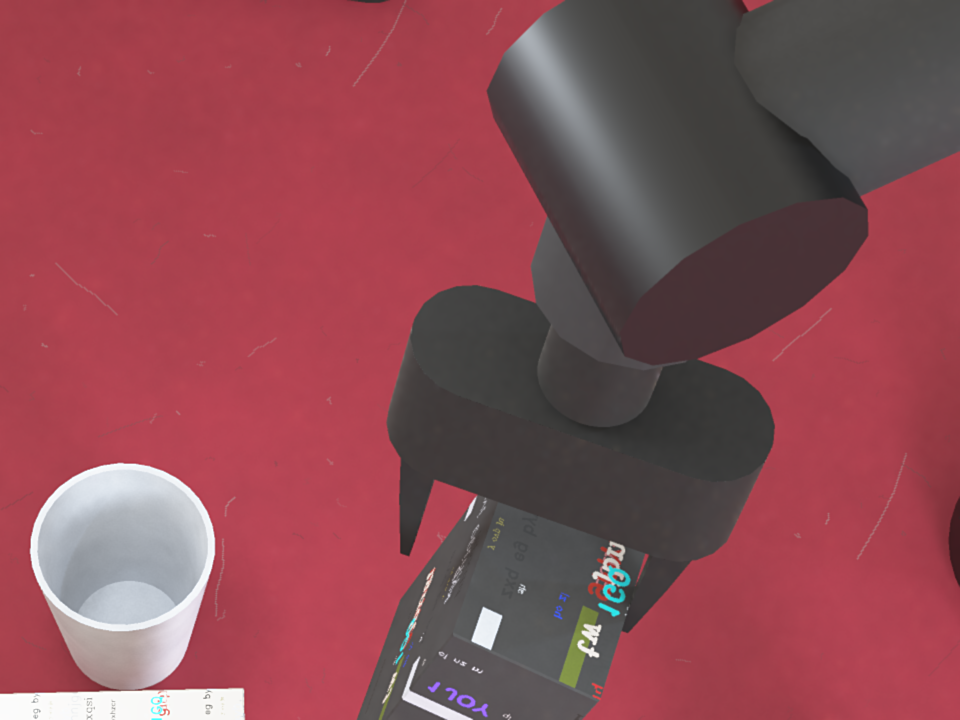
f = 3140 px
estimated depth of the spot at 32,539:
1.43 m
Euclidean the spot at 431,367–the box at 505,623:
0.13 m
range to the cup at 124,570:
1.53 m
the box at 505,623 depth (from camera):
1.21 m
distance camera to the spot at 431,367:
1.13 m
